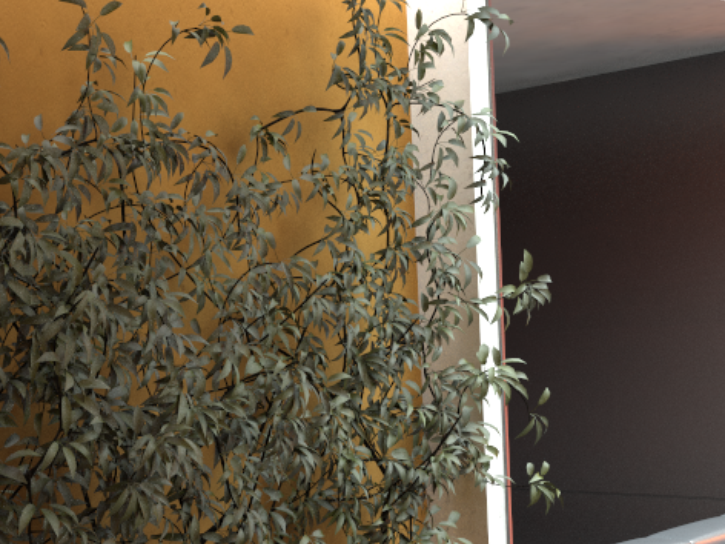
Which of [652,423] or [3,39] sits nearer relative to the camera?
[3,39]

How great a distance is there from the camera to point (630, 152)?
795 cm

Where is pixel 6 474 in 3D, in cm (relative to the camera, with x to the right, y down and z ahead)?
(-76, 43, 282)

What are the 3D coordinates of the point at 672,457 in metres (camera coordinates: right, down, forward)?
(1.70, 1.03, 7.76)

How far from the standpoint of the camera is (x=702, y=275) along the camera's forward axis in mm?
7681

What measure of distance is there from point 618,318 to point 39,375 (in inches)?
209

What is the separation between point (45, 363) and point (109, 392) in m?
0.19

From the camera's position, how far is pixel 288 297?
171 inches

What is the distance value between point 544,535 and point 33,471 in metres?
5.71

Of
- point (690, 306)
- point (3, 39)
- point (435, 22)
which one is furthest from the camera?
point (690, 306)

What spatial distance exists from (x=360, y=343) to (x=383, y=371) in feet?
0.44

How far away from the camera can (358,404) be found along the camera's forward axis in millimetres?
4495

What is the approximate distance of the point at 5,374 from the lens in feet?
10.3

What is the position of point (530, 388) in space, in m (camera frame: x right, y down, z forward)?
(1.00, 0.70, 8.32)

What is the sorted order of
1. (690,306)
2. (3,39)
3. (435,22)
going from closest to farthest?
(3,39), (435,22), (690,306)

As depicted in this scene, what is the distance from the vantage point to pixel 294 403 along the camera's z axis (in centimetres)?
357

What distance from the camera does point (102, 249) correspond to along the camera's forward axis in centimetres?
335

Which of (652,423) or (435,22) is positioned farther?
(652,423)

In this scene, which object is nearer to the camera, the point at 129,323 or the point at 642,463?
the point at 129,323

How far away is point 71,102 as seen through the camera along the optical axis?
3694 millimetres

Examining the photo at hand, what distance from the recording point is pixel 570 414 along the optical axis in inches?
321

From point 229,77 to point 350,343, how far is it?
35.3 inches

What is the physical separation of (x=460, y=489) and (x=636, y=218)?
11.5 ft
